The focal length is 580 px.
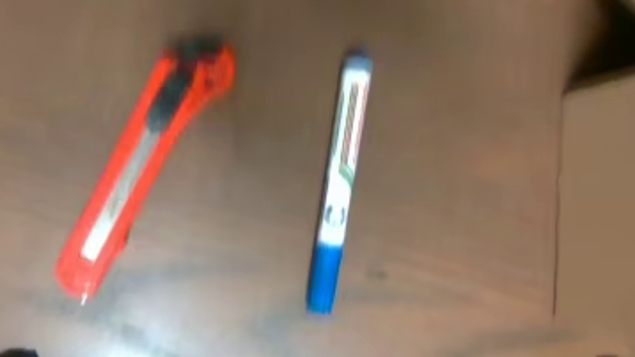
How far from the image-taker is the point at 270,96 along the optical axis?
315 mm

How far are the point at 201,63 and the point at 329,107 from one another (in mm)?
73

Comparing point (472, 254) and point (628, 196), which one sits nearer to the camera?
point (628, 196)

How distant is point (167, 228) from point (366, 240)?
10.9cm

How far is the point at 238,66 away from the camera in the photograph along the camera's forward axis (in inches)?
12.30

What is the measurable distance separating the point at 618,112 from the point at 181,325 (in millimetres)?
254

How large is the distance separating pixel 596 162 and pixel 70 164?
0.921ft

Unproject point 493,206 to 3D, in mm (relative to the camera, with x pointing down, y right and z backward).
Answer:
(17, 103, -337)

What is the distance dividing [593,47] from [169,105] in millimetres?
250

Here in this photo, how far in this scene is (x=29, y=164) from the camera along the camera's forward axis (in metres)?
0.296

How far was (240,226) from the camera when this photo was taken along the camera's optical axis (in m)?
0.314

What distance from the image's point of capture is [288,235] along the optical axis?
1.044 ft

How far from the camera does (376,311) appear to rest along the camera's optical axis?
32.7 centimetres

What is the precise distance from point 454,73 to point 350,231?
0.357 ft

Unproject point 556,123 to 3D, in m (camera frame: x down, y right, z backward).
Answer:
(-0.033, 0.142, -0.344)

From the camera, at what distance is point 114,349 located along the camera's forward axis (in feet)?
0.997

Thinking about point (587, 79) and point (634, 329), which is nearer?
point (634, 329)

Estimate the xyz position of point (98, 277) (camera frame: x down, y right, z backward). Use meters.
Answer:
(0.051, -0.114, -0.296)

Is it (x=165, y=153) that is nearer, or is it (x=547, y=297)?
(x=165, y=153)

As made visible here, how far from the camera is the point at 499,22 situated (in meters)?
0.336

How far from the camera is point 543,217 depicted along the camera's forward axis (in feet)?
1.125
